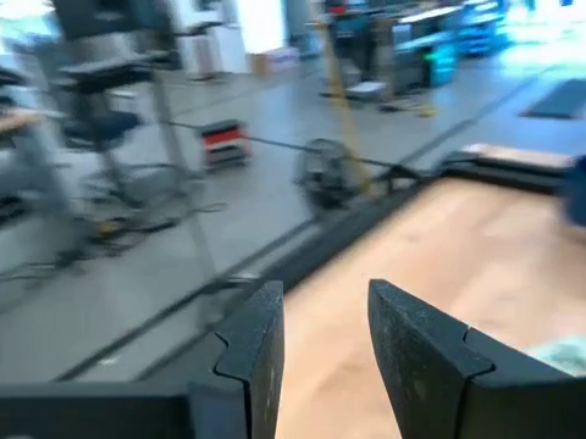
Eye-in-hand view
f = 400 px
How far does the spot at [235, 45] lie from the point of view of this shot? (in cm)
615.8 centimetres
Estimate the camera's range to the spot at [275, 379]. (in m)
0.085 metres
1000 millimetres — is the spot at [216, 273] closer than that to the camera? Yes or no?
No
